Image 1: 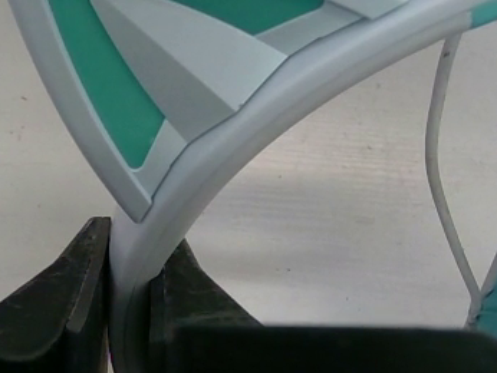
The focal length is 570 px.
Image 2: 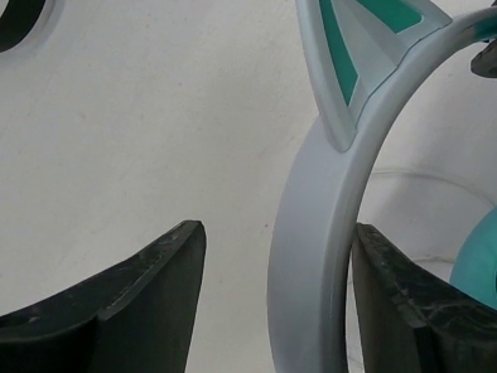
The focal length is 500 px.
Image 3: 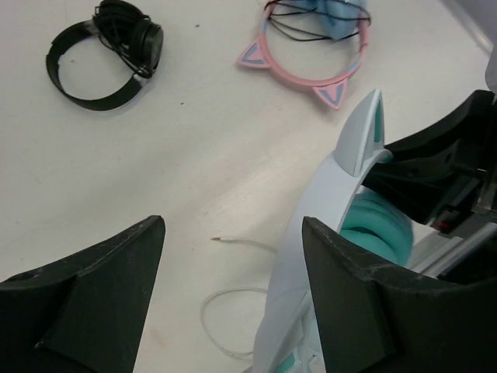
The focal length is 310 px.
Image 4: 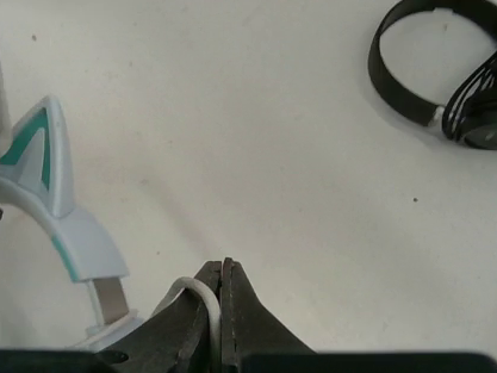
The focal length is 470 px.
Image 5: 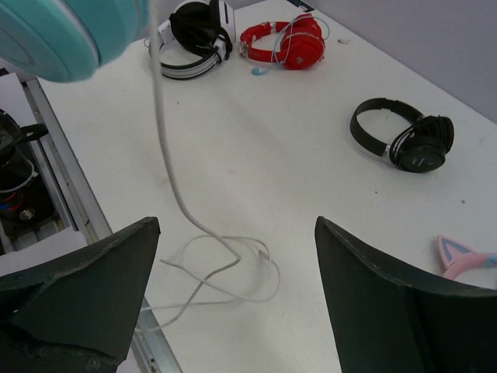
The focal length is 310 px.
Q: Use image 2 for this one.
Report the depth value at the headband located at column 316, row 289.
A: 12.4 cm
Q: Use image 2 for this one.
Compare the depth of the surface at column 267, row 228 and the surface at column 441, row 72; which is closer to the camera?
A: the surface at column 441, row 72
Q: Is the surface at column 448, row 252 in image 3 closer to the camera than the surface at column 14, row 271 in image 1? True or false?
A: false
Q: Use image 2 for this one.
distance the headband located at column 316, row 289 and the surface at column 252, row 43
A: 27.1 cm
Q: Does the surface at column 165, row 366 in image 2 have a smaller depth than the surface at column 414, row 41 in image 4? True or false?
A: true
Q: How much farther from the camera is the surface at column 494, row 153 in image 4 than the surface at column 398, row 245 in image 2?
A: 7.5 cm
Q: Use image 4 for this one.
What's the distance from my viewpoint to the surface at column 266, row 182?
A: 41.1 cm
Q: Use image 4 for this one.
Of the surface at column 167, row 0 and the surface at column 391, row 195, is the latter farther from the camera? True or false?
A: false
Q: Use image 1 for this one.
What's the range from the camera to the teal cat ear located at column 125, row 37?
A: 7.5 cm
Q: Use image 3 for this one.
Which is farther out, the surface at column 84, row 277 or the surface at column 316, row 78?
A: the surface at column 316, row 78
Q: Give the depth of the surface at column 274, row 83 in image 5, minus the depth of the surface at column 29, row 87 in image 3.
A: 16.7 cm
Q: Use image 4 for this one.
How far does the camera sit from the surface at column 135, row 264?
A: 38.4 cm
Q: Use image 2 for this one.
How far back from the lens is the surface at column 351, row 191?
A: 12.1 cm
